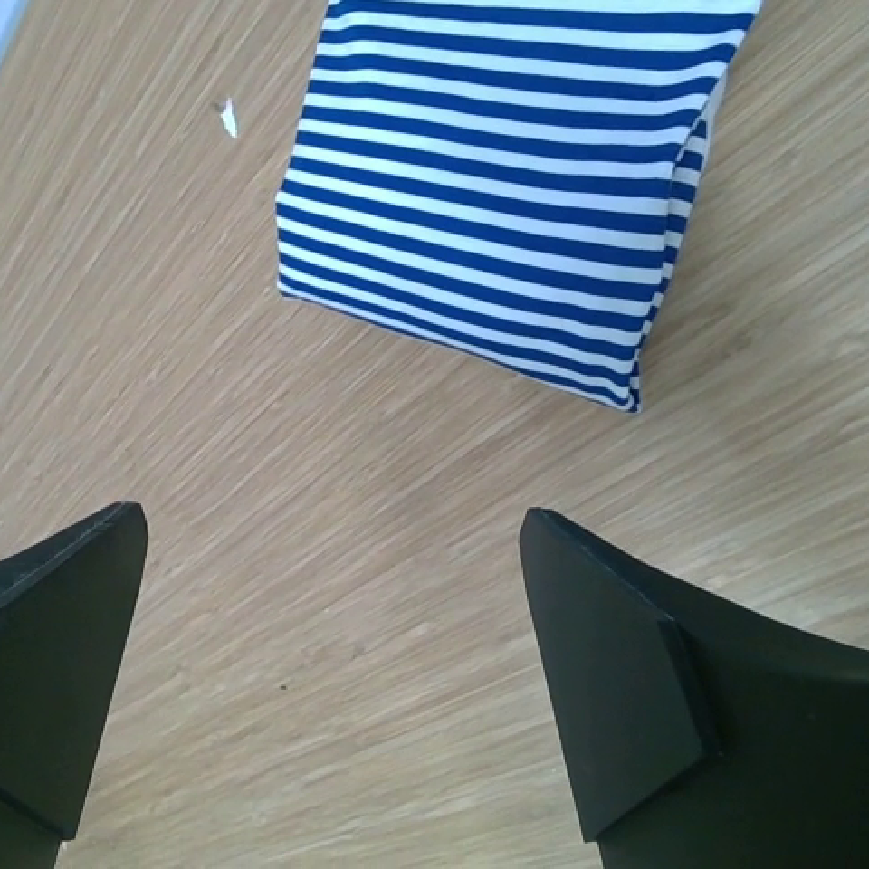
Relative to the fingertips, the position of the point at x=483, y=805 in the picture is lower.
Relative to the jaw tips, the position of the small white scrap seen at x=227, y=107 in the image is higher.
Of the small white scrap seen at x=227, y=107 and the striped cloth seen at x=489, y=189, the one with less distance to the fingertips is the striped cloth.
